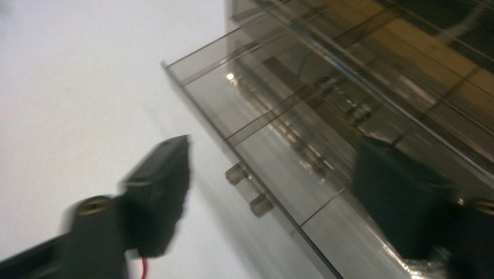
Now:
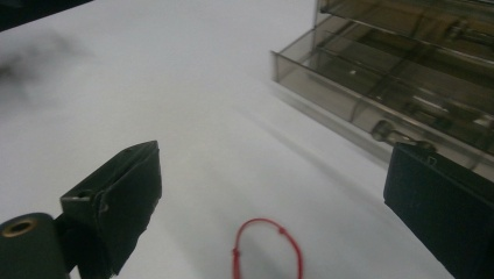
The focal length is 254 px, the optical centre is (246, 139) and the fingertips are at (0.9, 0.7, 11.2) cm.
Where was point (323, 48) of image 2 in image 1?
[237, 56]
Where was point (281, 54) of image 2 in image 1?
[170, 67]
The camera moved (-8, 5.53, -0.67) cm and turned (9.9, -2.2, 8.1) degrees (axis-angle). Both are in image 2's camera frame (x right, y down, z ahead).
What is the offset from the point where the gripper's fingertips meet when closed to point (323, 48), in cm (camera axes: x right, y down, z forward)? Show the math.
Match in image 1: (237, 56)
Lens distortion: small
Corrected for the turn = (237, 56) rotated by (-9.9, 2.2, -8.1) degrees = (239, 104)
Shift in x = 239 - 323 = -84 px
Pixels from centre = 239 - 246 = -7 px
Depth = (focal length * move right - pixels from centre * move ahead) / shift = (254 * (-8) - (-7) * (-0.67)) / (-84) = (-2032 - 4.69) / (-84) = -2036.69 / (-84) = 24.2 cm
Right of the camera = (x - centre x) * depth / focal length = (323 - 246) * 24.2 / 254 = 7.3 cm
Down from the camera = (y - centre y) * depth / focal length = (48 - 139) * 24.2 / 254 = -8.7 cm
From the fingertips = (right, down, depth) - fingertips = (7.3, -8.7, 24.2) - (0.9, 0.7, 11.2) = (6.4, -9.4, 13.0) cm
Is that point where the fingertips would close? no
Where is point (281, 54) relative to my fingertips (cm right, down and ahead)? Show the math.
Match in image 1: (170, 67)
Lens distortion: small
Corrected for the turn = (170, 67) rotated by (-9.9, 2.2, -8.1) degrees = (177, 123)
Shift in x = 177 - 281 = -104 px
Pixels from centre = 177 - 246 = -69 px
Depth = (focal length * move right - pixels from centre * move ahead) / shift = (254 * (-8) - (-69) * (-0.67)) / (-104) = (-2032 - 46.23) / (-104) = -2078.23 / (-104) = 20.0 cm
Right of the camera = (x - centre x) * depth / focal length = (281 - 246) * 20.0 / 254 = 2.8 cm
Down from the camera = (y - centre y) * depth / focal length = (54 - 139) * 20.0 / 254 = -6.7 cm
From the fingertips = (right, down, depth) - fingertips = (2.8, -6.7, 20.0) - (0.9, 0.7, 11.2) = (1.9, -7.4, 8.8) cm
Is that point where the fingertips would close? no
